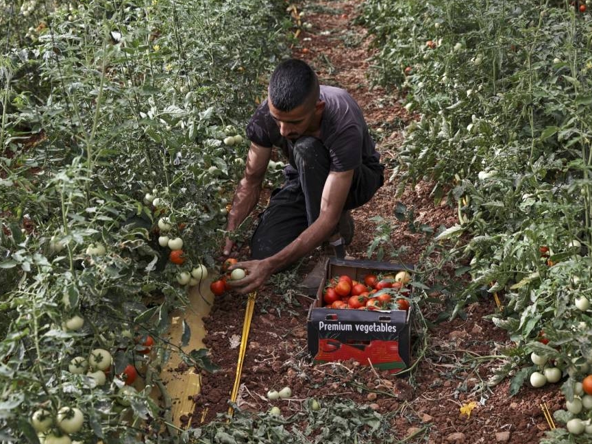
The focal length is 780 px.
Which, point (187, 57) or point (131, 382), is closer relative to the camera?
point (131, 382)

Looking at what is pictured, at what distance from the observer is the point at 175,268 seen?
308cm

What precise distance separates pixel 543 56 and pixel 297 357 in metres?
1.65

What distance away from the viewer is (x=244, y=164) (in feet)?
13.2

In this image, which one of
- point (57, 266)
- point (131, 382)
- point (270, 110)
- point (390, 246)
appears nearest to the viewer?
point (57, 266)

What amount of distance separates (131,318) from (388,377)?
0.98 meters

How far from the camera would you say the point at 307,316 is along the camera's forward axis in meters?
3.31

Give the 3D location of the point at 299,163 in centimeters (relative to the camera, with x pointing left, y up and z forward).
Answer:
(-1, 26, 340)

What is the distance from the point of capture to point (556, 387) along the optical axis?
2.73m

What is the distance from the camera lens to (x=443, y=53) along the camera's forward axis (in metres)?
4.27

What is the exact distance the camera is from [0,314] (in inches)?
95.6

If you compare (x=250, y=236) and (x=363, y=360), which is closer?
(x=363, y=360)

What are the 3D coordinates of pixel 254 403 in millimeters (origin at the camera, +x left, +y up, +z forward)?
(154, -674, 2888)

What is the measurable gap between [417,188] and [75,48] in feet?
7.20

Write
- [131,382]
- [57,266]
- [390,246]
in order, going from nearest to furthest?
[57,266]
[131,382]
[390,246]

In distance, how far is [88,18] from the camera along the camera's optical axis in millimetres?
2971

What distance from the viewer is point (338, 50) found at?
684 centimetres

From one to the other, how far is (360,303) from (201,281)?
70 centimetres

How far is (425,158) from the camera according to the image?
394 centimetres

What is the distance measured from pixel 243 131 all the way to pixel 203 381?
1580mm

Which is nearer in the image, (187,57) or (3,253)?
(3,253)

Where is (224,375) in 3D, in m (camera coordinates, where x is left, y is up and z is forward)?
(0.28, -0.60, 3.02)

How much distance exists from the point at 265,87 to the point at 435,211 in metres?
1.59
